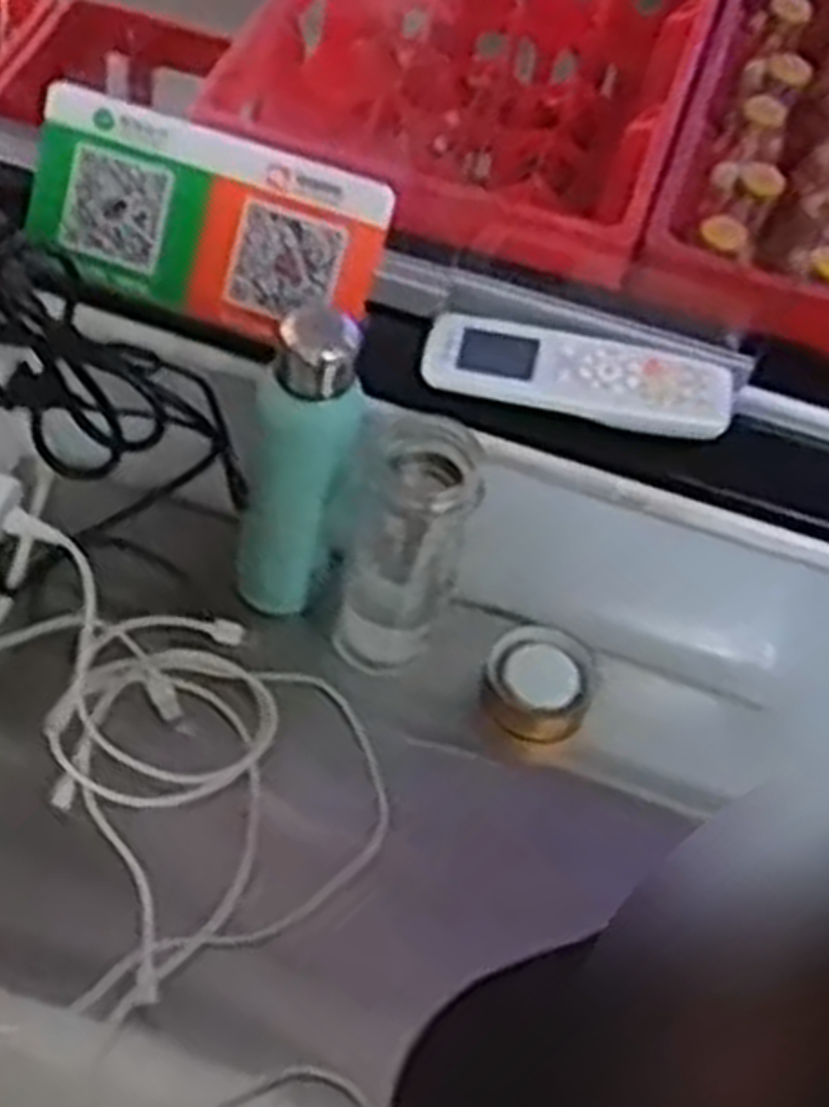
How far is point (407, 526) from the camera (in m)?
0.786
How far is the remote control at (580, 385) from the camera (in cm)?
76.8
